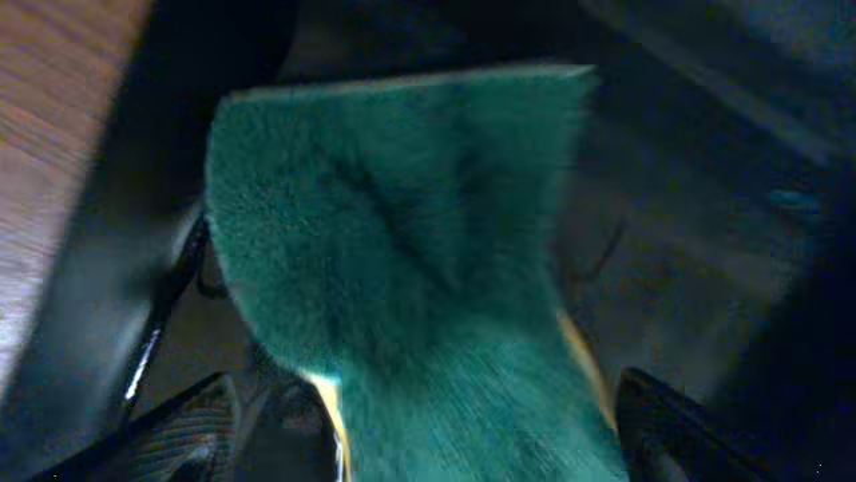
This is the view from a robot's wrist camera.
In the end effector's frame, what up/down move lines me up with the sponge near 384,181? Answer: Up by 4.2 centimetres
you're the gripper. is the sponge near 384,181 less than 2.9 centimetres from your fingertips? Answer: No
